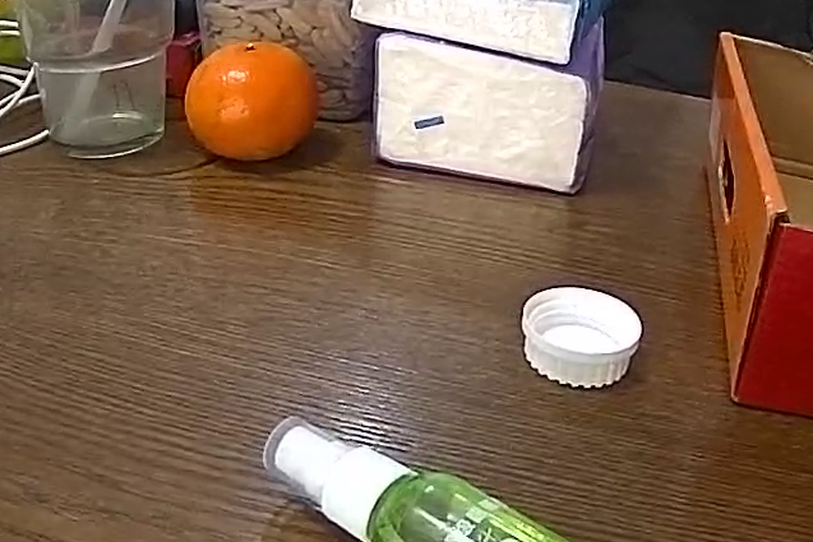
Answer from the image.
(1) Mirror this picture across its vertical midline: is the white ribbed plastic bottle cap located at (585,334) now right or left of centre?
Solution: left
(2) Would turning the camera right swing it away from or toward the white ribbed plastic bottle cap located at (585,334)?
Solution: toward
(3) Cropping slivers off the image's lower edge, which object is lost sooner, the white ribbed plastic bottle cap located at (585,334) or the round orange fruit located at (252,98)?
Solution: the white ribbed plastic bottle cap
